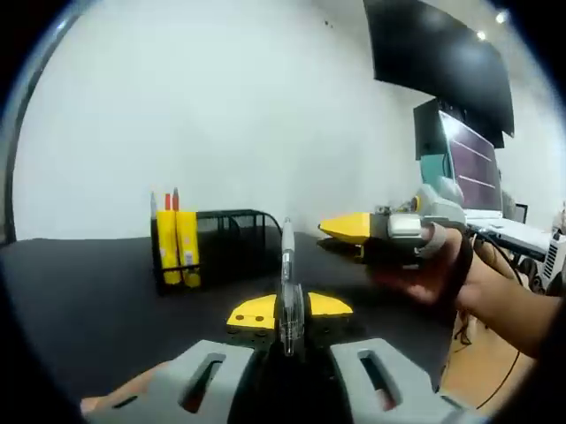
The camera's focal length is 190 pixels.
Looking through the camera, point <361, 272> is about 31.4 centimeters away.
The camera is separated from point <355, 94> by 105.2 centimeters.
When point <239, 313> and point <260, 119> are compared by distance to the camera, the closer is point <239, 313>.
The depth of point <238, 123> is 65.2 centimeters.
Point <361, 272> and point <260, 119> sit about 67.9 centimeters from each other.
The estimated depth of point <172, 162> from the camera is 52.7 centimeters.
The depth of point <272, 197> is 78.8 centimeters.
